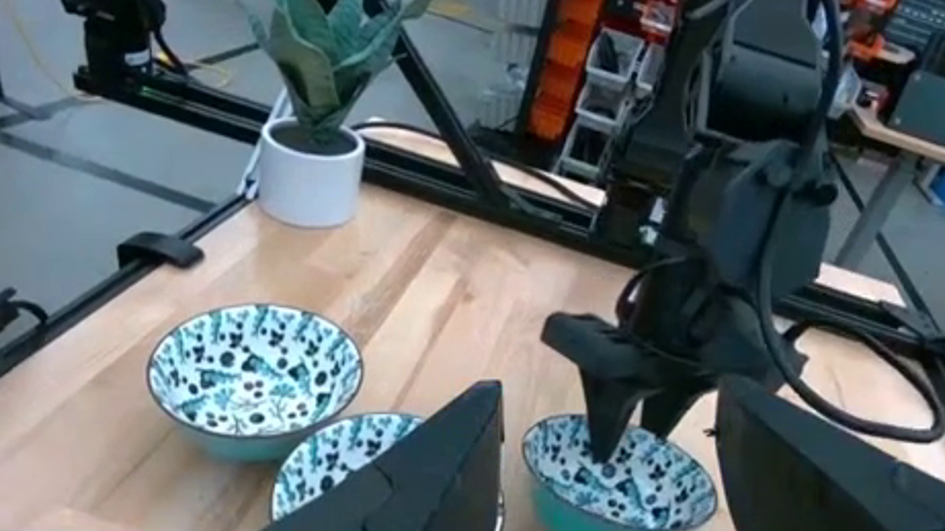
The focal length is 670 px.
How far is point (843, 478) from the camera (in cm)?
7.0
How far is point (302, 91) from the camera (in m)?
0.587
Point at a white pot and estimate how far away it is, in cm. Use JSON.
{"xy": [306, 175], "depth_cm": 61.8}
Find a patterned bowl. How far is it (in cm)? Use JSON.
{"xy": [353, 441], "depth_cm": 38.3}
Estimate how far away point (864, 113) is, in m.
2.315
